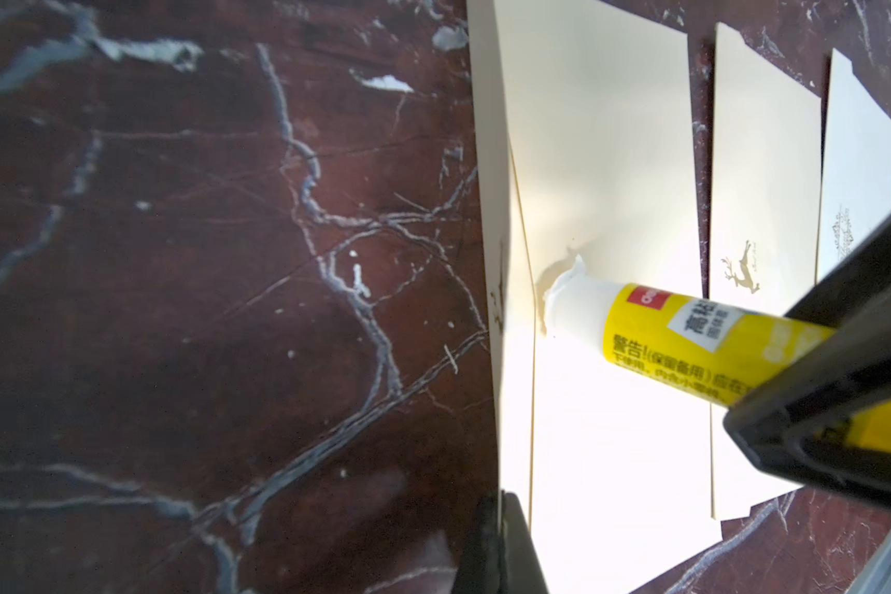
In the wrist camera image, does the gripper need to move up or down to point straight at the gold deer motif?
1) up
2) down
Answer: 1
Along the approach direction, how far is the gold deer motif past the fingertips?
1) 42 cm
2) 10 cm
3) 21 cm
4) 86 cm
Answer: 2
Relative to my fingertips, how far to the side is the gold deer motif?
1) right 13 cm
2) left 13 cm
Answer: 1
